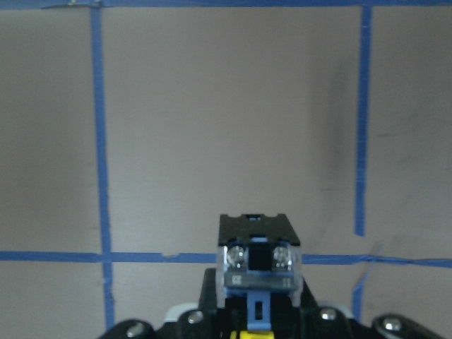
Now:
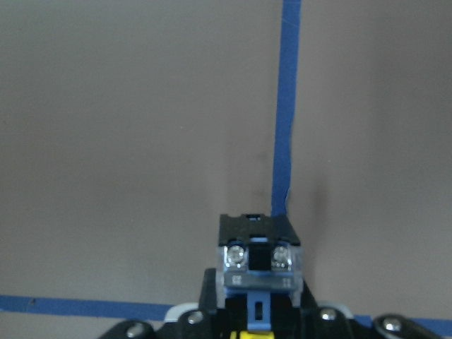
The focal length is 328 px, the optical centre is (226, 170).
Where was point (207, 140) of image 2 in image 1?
[60, 155]
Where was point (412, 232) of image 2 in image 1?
[180, 204]
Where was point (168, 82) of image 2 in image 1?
[34, 123]
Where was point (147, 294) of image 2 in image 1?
[34, 245]
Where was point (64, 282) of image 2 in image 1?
out of view
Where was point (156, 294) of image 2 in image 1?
[39, 245]
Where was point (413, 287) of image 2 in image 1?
[184, 236]
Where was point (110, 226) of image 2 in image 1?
[9, 207]
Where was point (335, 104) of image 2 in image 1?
[131, 133]
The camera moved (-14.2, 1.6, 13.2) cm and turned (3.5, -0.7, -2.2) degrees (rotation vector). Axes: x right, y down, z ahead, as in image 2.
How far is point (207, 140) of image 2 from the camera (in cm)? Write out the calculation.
Match in image 1: (60, 155)
Lens distortion: small
Without the rotation = (60, 155) rotated by (-3.5, 0.7, 2.2) degrees = (66, 169)
Shift in x = 66 - 207 = -141 px
Pixels from centre = 66 - 226 = -160 px
Depth = (focal length × move right - pixels from centre × move ahead) / shift = (328 × (-14.2) - (-160) × 13.2) / (-141) = (-4657.6 - (-2112)) / (-141) = -2545.6 / (-141) = 18.1 cm
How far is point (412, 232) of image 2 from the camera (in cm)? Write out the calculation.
Match in image 1: (180, 204)
Lens distortion: small
Without the rotation = (180, 204) rotated by (-3.5, 0.7, 2.2) degrees = (182, 223)
Shift in x = 182 - 412 = -230 px
Pixels from centre = 182 - 226 = -44 px
Depth = (focal length × move right - pixels from centre × move ahead) / shift = (328 × (-14.2) - (-44) × 13.2) / (-230) = (-4657.6 - (-580.8)) / (-230) = -4076.8 / (-230) = 17.7 cm
